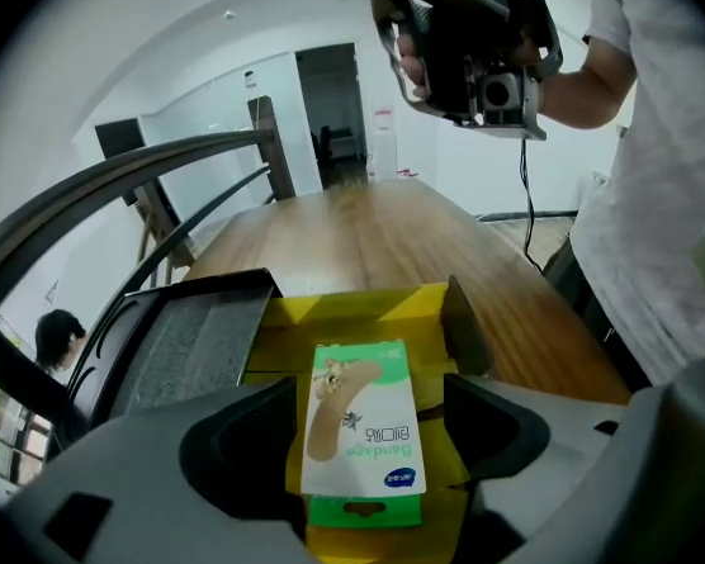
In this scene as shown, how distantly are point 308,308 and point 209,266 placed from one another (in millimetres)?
298

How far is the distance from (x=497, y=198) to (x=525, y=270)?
2.184m

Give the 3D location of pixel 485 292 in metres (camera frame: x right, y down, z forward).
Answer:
(0.146, 0.011, 0.183)

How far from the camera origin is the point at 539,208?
62.37 inches

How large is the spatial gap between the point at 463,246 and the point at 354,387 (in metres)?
0.244

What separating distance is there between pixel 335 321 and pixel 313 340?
0.026 metres

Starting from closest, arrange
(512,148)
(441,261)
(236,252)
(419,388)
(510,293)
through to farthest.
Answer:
(419,388) → (510,293) → (441,261) → (236,252) → (512,148)

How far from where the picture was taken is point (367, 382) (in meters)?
0.116

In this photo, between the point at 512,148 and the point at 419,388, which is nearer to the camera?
the point at 419,388

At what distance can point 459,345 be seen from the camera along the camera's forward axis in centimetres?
12.8

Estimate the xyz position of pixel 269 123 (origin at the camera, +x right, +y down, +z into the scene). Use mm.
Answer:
(-702, -1279, 1264)

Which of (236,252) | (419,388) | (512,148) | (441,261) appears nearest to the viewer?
(419,388)

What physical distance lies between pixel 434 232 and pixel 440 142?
5.684 feet

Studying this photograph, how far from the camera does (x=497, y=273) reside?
7.85 inches

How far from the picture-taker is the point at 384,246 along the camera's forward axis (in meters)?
0.281

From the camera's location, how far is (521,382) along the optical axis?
0.353ft

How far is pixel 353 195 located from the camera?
1.577 ft

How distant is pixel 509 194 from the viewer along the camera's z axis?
162.0cm

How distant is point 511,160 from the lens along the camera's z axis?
4.556 ft

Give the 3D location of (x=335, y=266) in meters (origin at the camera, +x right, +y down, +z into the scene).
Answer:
(-0.024, -0.021, 0.264)

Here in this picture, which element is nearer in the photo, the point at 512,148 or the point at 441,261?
the point at 441,261

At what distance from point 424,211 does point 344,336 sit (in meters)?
0.310

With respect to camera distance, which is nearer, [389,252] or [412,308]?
[412,308]
